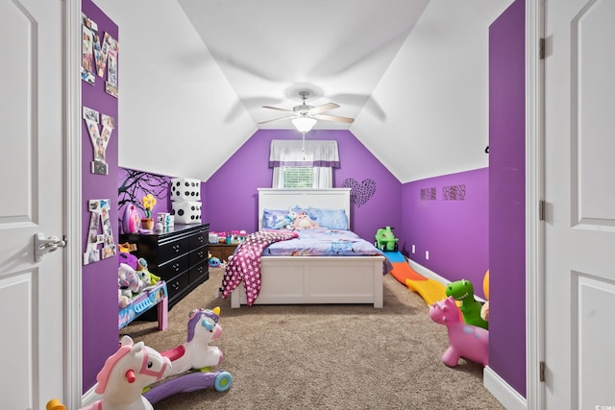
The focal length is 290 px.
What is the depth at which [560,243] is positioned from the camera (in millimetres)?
1249

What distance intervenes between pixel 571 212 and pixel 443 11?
5.50 ft

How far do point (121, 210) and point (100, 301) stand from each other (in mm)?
1800

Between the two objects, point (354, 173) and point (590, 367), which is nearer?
point (590, 367)

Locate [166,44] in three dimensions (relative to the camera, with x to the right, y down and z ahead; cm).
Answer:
(-115, -131, 236)

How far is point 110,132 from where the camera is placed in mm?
1631

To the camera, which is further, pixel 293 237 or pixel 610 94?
pixel 293 237

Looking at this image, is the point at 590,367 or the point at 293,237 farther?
the point at 293,237

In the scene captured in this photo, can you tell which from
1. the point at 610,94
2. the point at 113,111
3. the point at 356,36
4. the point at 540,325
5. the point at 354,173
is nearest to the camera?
the point at 610,94

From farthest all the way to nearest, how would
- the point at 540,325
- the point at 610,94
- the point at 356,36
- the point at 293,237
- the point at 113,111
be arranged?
the point at 293,237
the point at 356,36
the point at 113,111
the point at 540,325
the point at 610,94

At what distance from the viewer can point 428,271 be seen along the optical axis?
165 inches

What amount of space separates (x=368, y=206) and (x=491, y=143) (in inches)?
152

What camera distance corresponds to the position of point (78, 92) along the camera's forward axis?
1.37m

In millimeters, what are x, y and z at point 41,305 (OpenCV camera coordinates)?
(-1099, 417, 1195)

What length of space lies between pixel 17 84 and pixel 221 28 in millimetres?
1755

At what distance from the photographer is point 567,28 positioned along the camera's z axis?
1.20m

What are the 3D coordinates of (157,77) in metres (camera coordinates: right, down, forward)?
(-1.31, -1.11, 2.51)

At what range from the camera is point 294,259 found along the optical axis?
121 inches

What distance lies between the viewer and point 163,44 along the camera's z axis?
2.33m

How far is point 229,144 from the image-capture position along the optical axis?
5.05m

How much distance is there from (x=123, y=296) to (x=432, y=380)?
2.14 metres

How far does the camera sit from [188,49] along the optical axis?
102 inches

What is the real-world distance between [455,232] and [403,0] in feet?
8.40
